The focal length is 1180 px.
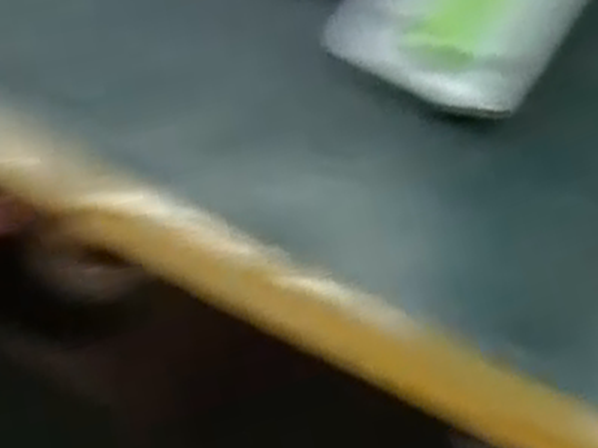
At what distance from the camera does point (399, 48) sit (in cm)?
33.1

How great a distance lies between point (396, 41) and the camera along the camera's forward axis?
33.2 cm

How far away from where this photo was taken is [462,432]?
1.030 ft

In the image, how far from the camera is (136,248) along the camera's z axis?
335 mm

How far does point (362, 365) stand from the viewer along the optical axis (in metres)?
0.322

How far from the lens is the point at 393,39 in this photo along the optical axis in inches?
13.08

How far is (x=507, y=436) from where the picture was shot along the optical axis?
311 mm

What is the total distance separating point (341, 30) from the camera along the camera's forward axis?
336 mm

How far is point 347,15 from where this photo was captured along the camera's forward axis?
0.338 meters
